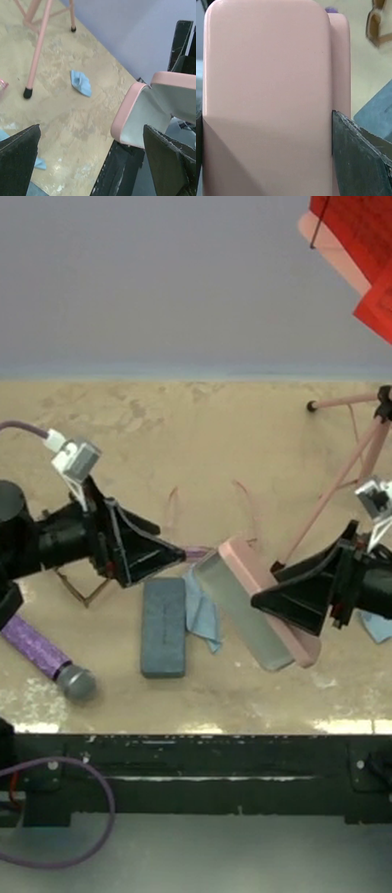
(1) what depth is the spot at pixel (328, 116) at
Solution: 5.5 in
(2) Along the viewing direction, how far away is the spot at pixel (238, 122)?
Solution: 5.3 in
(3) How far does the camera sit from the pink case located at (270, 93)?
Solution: 5.4 in
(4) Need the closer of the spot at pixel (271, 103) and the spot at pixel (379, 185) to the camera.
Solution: The spot at pixel (379, 185)
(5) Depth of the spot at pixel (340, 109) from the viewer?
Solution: 6.0 in
